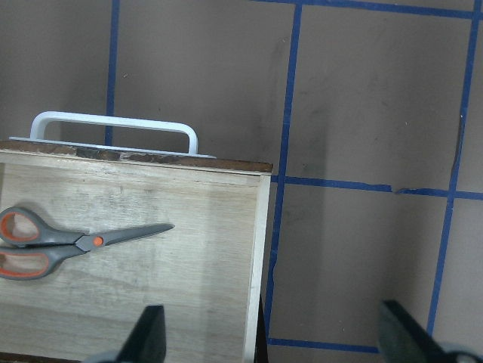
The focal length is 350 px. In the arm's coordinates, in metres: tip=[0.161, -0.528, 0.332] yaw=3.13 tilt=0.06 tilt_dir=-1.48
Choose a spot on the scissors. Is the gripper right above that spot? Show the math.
Scissors: pixel (44, 246)
Going straight down, the gripper lands at: (258, 235)
Offset right in the picture ≈ -0.227 m
Offset up in the picture ≈ -0.013 m
Picture right, in the arm's axes = (cos(yaw), sin(yaw)) = (cos(3.13), sin(3.13)) = (-1.000, 0.012)
Picture up, in the arm's axes = (-sin(yaw), cos(yaw)) = (-0.012, -1.000)
Move = offset right × picture right + offset up × picture up = -0.227 × (-1.000, 0.012) + (-0.013) × (-0.012, -1.000) = (0.227, 0.010) m
Target = tip + move = (0.161, -0.528) + (0.227, 0.010) = (0.388, -0.518) m
Distance to move = √(0.227² + 0.010²) = 0.227 m
Lined up (within 0.02 m)? 0.227 ≥ 0.02, so no
